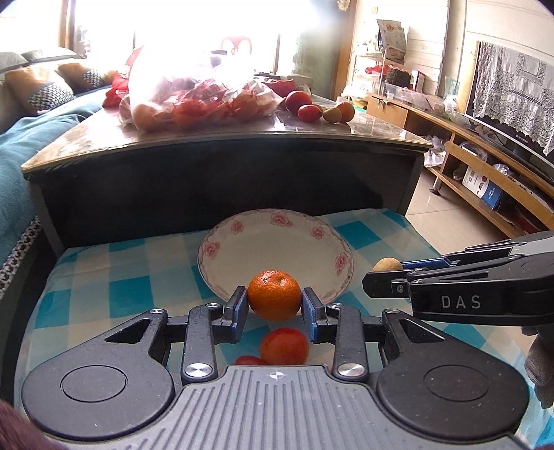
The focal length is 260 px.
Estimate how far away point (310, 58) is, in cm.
231.1
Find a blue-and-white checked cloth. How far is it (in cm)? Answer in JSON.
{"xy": [99, 286], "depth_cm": 26.6}
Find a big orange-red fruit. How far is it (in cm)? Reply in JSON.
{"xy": [274, 293], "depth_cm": 13.9}
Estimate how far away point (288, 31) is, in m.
2.083
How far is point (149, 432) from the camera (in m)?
0.036
